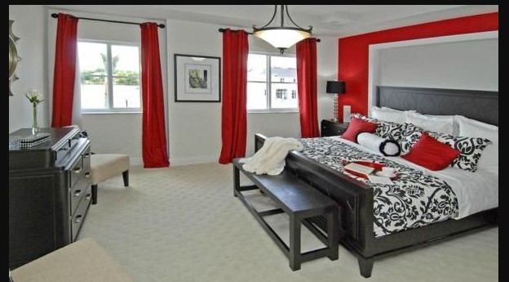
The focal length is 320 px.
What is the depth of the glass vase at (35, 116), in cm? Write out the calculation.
Opposite edges: (35, 103), (35, 134)
Real size ≈ 27.4 cm
Size in pixels = 134 - 103 = 31 px
Distance = focal length × real size / size in pixels = 320 × 27.4 / 31 = 282.8 cm
